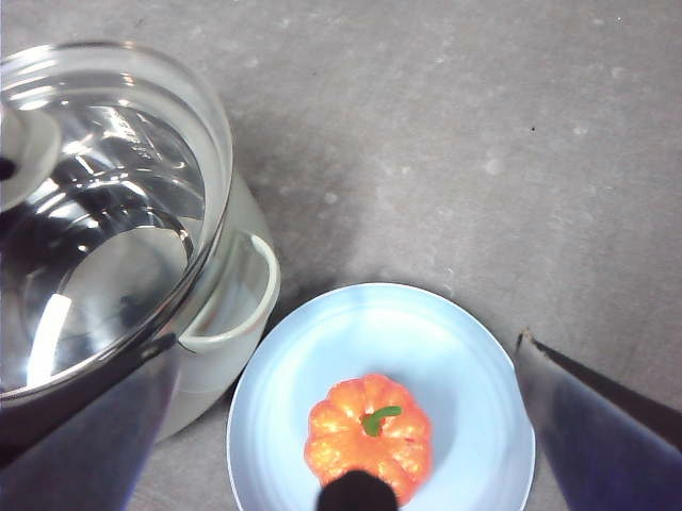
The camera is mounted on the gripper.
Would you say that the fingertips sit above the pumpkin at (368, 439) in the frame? yes
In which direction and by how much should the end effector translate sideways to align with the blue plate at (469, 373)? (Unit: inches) right: 3.4 inches
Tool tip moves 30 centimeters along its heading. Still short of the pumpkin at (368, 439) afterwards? no
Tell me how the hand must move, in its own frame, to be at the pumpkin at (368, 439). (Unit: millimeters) right: 11 millimeters / down: 131 millimeters / forward: 109 millimeters
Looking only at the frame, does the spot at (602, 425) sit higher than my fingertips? no
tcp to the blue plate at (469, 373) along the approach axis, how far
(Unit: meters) ~0.174 meters
